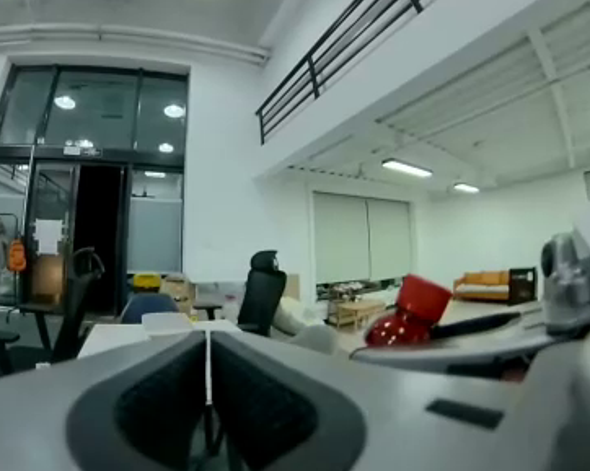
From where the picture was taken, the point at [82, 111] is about 2.7 metres away.
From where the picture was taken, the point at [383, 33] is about 2.2 metres away.
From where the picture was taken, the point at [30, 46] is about 1.8 metres away.
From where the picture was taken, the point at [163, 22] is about 2.9 metres away.
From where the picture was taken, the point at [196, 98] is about 3.6 metres away.
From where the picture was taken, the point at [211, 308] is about 1.8 metres away.
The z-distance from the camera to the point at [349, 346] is 3.4 metres.
